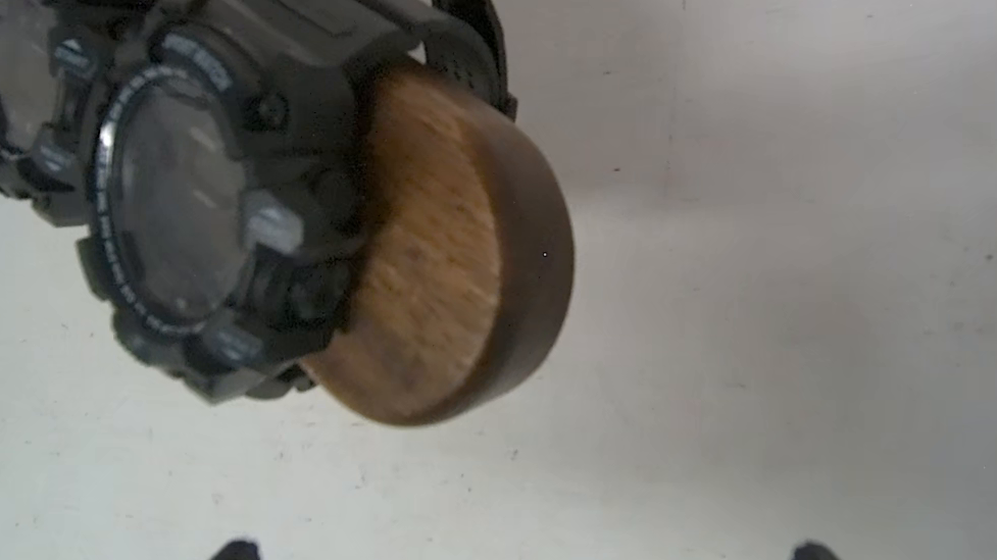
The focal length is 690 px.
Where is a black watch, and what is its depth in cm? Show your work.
Position in the image: (222, 244)
Edge pixels: (130, 34), (359, 214)
Size in the image = sqrt((359 - 130)^2 + (214 - 34)^2) = 291 px
Real size ≈ 4.5 cm
Distance from the camera = focal length * real size / size in the image = 690 * 4.5 / 291 = 10.7 cm
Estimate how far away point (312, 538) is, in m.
0.19
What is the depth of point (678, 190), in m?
0.17
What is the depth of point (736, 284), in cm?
16.3
